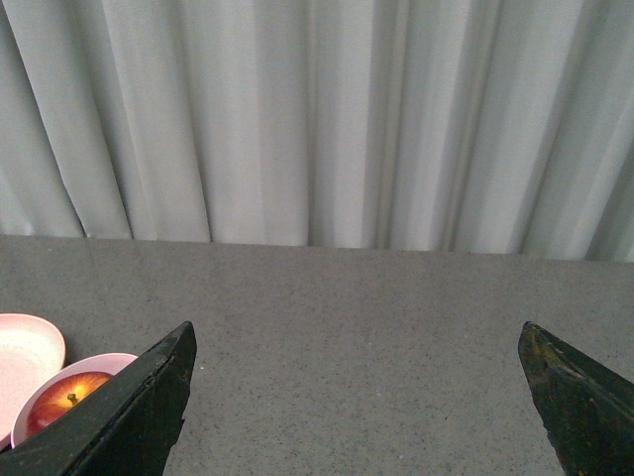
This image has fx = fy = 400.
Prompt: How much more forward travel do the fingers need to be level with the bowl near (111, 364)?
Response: around 21.4 cm

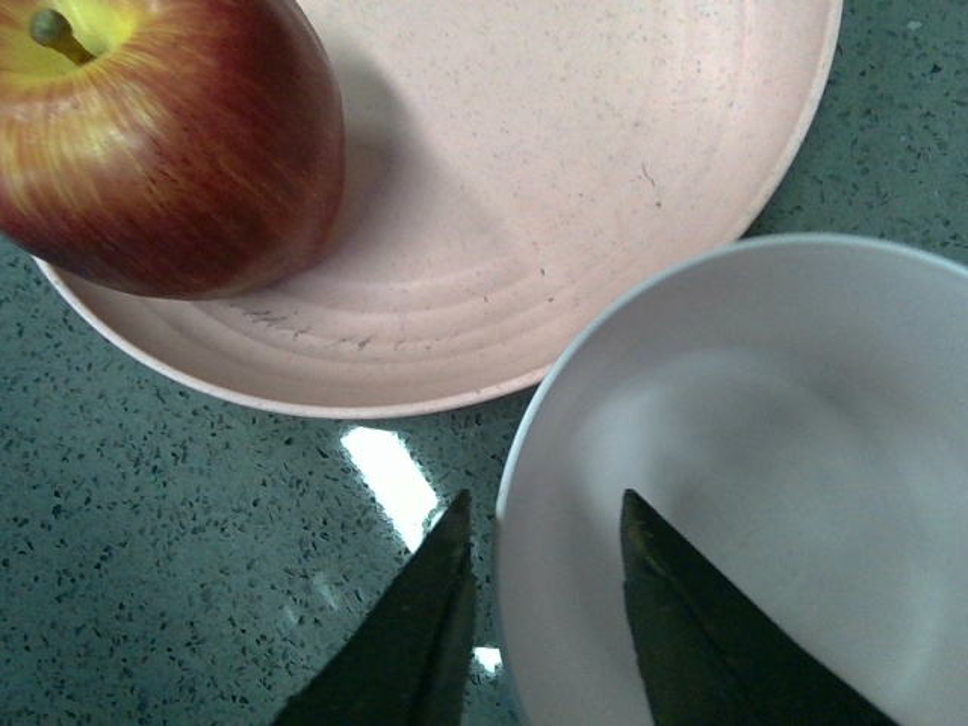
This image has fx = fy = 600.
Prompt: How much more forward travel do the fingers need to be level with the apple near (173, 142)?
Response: around 3.2 cm

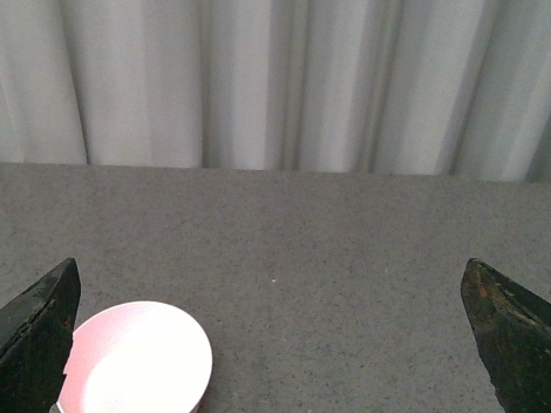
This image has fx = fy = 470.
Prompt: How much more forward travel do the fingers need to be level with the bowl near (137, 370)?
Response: around 18.9 cm

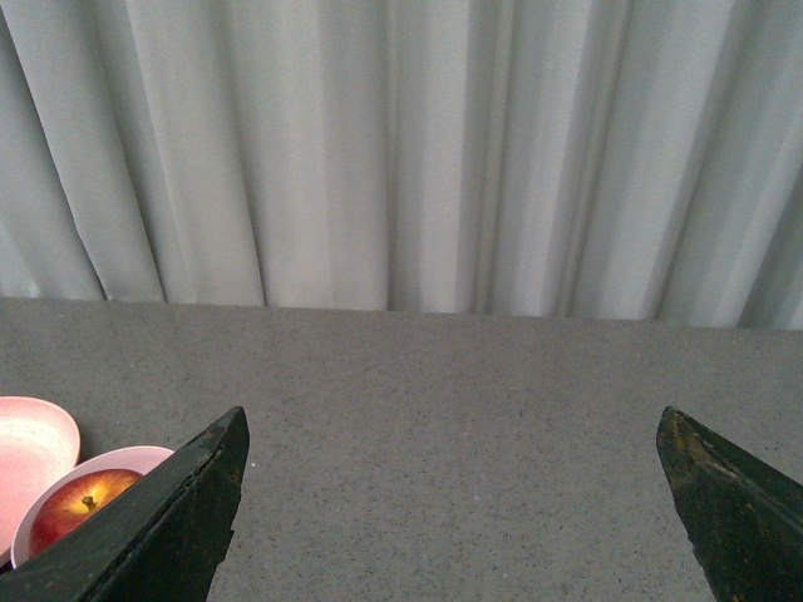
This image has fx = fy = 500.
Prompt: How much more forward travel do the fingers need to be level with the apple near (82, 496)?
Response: around 16.9 cm

